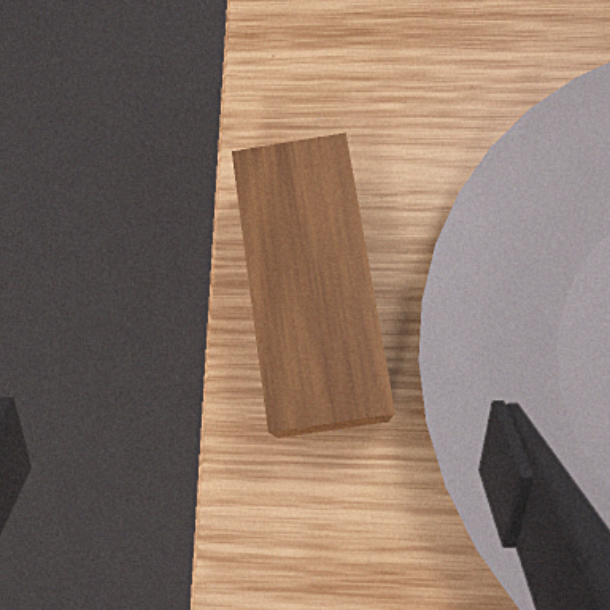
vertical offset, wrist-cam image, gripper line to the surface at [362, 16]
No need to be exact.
up: 4 cm
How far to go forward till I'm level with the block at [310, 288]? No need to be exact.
approx. 10 cm
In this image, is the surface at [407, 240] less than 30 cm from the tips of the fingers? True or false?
true
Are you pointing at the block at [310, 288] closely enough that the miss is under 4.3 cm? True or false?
true
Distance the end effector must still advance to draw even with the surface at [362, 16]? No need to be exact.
approx. 22 cm
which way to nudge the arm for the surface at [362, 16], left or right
right
